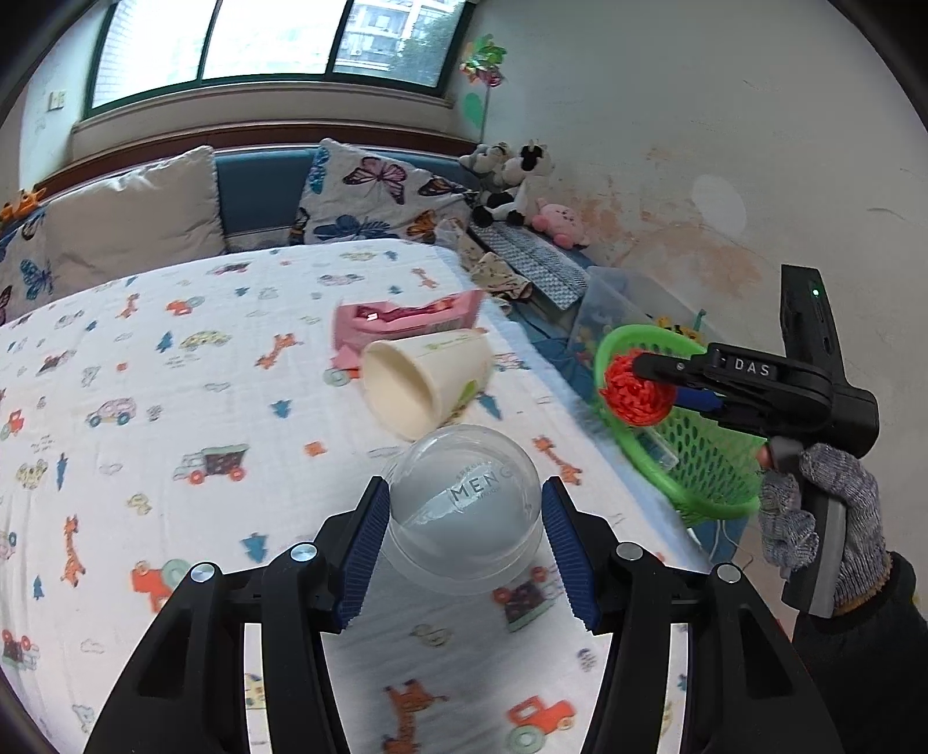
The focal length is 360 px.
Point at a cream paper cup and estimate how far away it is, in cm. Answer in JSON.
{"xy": [449, 357], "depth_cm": 24.0}
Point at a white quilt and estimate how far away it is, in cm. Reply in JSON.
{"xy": [178, 420], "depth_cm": 20.1}
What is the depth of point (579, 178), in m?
1.072
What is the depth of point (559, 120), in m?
1.035
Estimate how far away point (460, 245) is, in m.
1.063
